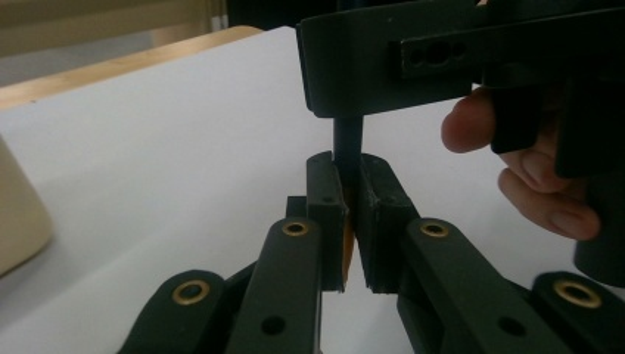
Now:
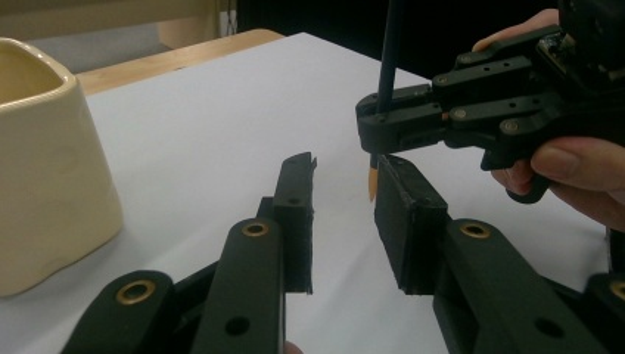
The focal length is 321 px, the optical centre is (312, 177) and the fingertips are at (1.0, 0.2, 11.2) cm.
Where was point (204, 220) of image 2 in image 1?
[156, 226]
